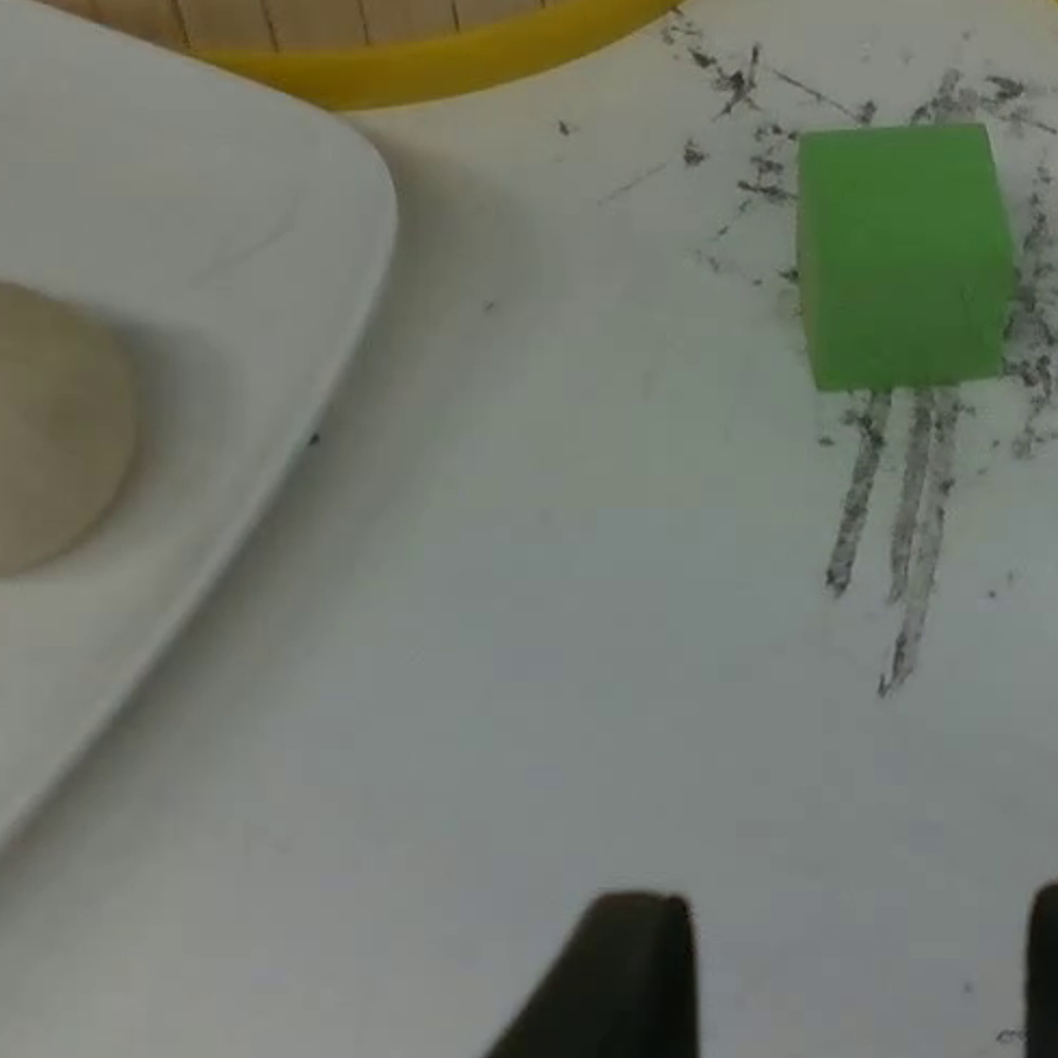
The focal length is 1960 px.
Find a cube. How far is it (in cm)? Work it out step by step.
Position in the image: (903, 239)
Edge pixels: (896, 128), (914, 385)
Apparent span = sqrt((914 - 896)^2 + (385 - 128)^2) = 258 px
Physical span: about 4.7 cm
Depth = focal length * physical span / apparent span = 1960 * 4.7 / 258 = 35.7 cm
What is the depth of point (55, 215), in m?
0.379
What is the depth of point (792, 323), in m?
0.374
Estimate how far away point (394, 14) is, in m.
0.389
